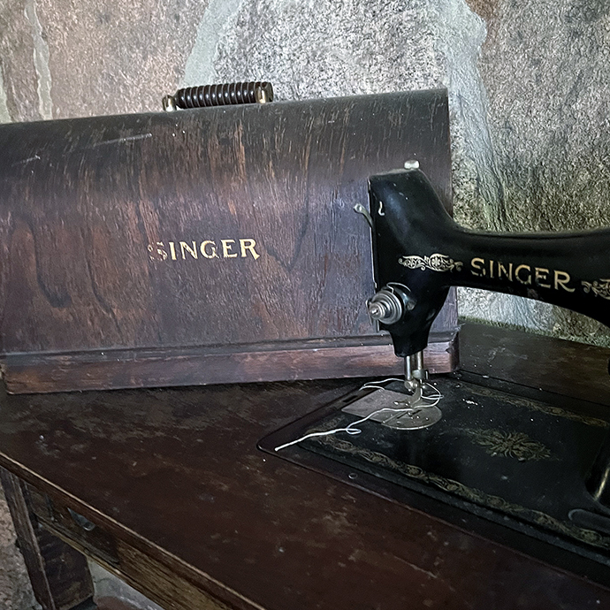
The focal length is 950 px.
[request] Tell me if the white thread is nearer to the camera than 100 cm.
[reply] yes
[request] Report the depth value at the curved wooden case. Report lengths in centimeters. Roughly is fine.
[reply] 83
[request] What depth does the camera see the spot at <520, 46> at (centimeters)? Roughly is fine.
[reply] 93
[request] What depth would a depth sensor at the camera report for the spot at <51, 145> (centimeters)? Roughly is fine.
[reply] 84
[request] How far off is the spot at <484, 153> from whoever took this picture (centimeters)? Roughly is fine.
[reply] 100
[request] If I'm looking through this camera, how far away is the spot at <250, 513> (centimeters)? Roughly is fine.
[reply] 65
